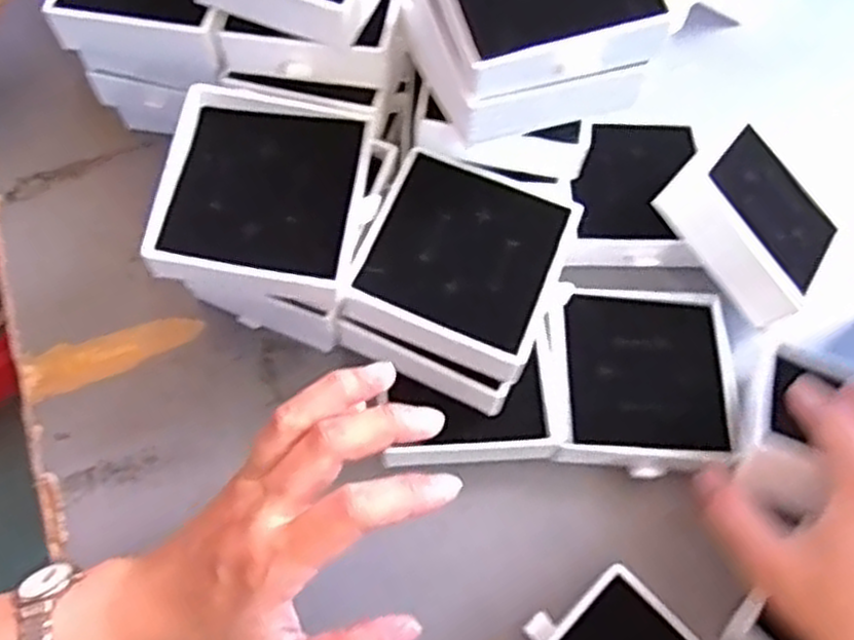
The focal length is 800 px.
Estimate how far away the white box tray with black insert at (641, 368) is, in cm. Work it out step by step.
Edges: (641, 291), (641, 476)
Physical size ≈ 9.8 cm
Size in the image = 476 - 291 = 185 px
Depth = focal length * physical size / size in the image = 800 * 9.8 / 185 = 42.4 cm
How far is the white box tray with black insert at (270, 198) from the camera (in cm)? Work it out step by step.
Edges: (154, 198), (354, 239)
Physical size ≈ 9.4 cm
Size in the image = sqrt((354 - 154)^2 + (239 - 198)^2) = 204 px
Depth = focal length * physical size / size in the image = 800 * 9.4 / 204 = 36.9 cm
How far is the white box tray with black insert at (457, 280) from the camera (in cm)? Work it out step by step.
Edges: (354, 261), (532, 333)
Physical size ≈ 9.3 cm
Size in the image = sqrt((532 - 354)^2 + (333 - 261)^2) = 192 px
Depth = focal length * physical size / size in the image = 800 * 9.3 / 192 = 38.8 cm
